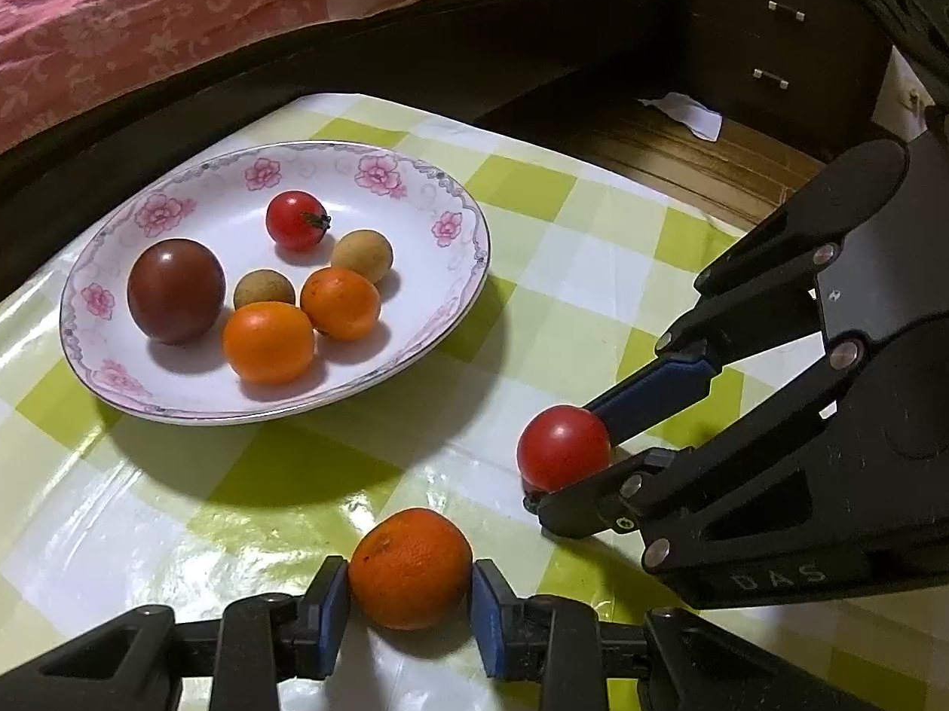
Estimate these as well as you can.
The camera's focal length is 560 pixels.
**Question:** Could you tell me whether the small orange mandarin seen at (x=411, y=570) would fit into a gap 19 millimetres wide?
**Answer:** no

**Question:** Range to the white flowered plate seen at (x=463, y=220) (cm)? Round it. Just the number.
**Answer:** 22

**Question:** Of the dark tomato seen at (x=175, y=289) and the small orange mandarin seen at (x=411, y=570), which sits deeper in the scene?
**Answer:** dark tomato

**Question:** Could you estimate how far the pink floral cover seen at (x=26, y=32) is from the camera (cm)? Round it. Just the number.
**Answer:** 18

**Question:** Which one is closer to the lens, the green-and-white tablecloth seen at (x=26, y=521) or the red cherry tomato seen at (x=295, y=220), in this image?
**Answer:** green-and-white tablecloth

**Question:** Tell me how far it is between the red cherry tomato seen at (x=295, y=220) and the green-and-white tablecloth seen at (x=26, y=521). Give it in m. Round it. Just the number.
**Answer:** 0.17

